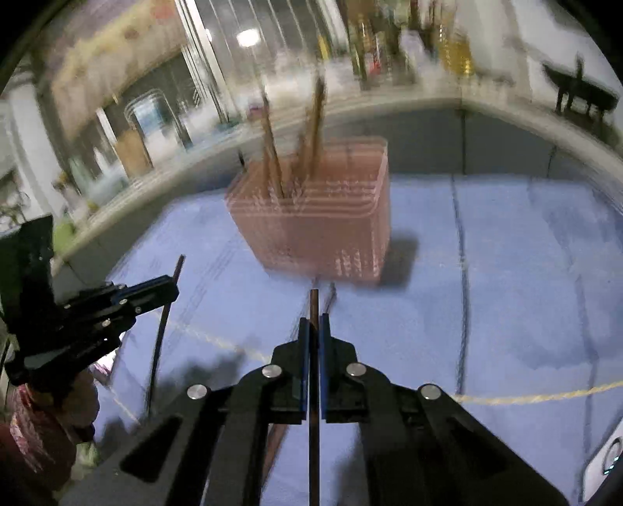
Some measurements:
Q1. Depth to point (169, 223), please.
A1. Point (169, 223) sits about 0.514 m away.

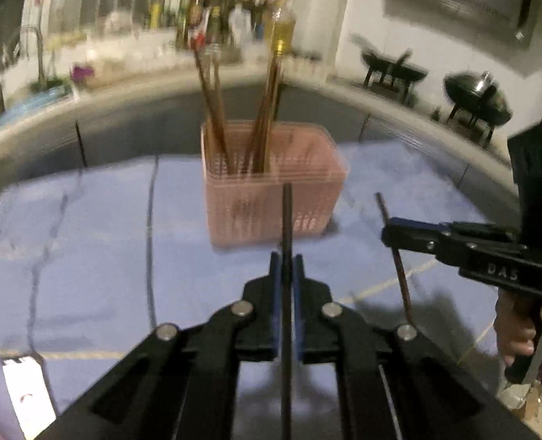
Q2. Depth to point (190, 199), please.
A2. Point (190, 199) sits about 0.350 m away.

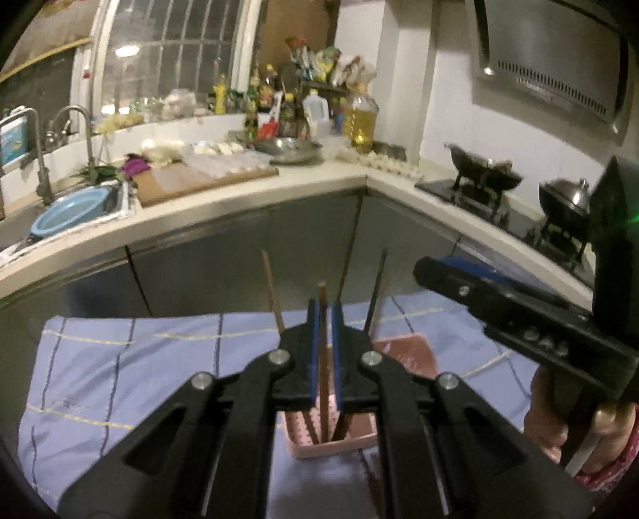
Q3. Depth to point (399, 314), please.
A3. Point (399, 314) sits about 0.443 m away.

